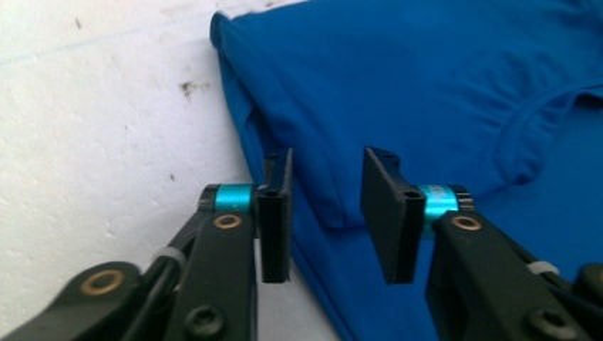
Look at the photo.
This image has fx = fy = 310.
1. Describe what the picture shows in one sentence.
A black two-fingered gripper with teal bands is held open over a folded piece of blue fabric lying on a scuffed white surface.
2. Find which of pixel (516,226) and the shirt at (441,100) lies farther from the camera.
shirt at (441,100)
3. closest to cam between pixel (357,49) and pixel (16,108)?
pixel (16,108)
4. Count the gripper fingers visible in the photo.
There are two gripper fingers.
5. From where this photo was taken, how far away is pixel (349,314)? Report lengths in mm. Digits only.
115
